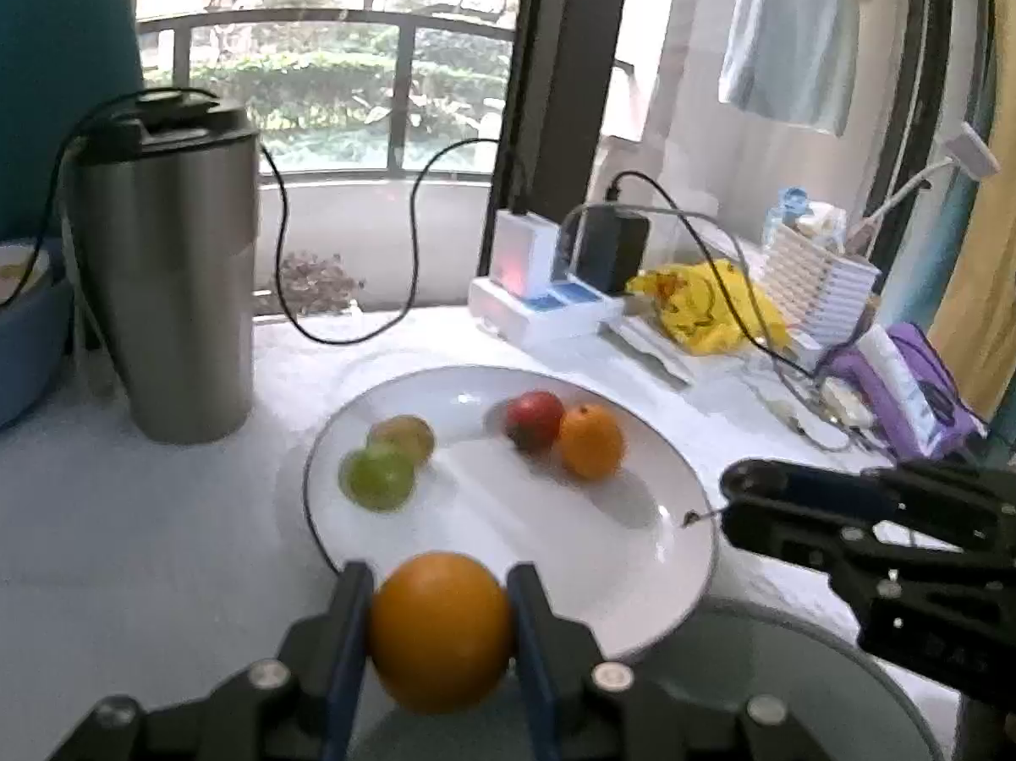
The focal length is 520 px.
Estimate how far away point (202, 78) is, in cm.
122.9
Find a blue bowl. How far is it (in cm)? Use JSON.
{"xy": [14, 353], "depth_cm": 19.8}
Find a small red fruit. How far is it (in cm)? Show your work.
Position in the image: (535, 413)
Opposite edges: (532, 453), (535, 391)
Apparent size = sqrt((535 - 532)**2 + (453 - 391)**2) = 62 px
True size ~ 3.1 cm
Distance = focal length * true size / apparent size = 520 * 3.1 / 62 = 26.0 cm
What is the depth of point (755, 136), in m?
1.273
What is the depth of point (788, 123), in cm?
109.7
